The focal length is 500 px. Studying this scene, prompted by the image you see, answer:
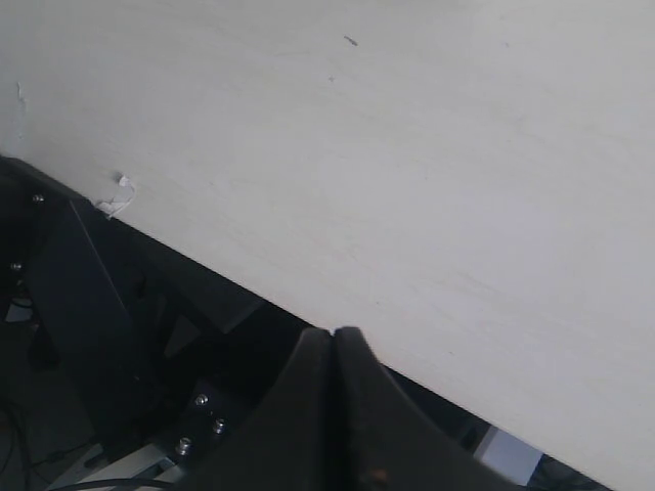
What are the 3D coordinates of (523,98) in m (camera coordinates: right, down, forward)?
(0.134, -0.086, 0.345)

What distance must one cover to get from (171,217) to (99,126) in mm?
127

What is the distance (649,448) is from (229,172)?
357 mm

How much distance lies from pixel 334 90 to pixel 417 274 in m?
0.16

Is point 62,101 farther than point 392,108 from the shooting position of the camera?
Yes

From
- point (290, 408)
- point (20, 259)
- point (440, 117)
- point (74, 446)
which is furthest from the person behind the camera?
point (74, 446)

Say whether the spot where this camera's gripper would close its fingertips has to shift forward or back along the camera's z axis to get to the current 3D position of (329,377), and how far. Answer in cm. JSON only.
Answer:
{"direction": "back", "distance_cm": 2.2}

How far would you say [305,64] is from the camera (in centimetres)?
41.1

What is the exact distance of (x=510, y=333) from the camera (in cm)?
34.2

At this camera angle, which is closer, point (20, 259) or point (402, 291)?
point (402, 291)

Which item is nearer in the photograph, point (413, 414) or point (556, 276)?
point (413, 414)

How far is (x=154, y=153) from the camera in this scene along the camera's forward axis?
470 millimetres

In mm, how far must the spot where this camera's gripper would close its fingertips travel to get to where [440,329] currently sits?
257

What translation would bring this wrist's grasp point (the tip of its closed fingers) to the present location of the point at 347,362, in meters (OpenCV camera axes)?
(0.003, -0.007, -0.023)

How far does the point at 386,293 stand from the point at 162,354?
290 millimetres

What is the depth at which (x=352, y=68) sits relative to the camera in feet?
1.30

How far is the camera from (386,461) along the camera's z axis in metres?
0.07

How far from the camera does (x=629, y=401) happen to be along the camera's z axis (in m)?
0.31

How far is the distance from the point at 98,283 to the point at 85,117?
16.6 cm

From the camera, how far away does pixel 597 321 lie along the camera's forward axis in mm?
322

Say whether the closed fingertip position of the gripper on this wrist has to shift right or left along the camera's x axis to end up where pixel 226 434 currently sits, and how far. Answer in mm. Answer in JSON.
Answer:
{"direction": "left", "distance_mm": 77}

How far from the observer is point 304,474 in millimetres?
62

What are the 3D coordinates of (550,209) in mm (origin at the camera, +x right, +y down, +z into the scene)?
(148, -11, 336)

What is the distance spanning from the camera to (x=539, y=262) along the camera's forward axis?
13.27 inches

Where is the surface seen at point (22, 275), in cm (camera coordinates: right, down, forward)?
(-31.3, 5.2, 52.4)

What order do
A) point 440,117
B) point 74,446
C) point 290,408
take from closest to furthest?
point 290,408 < point 440,117 < point 74,446

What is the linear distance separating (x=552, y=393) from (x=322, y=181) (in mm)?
219
